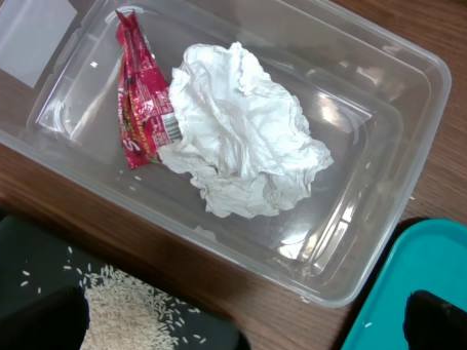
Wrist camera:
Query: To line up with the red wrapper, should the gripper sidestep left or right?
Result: left
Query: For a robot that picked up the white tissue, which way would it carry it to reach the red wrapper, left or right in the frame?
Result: left
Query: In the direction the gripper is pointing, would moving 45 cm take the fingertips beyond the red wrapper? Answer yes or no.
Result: Yes
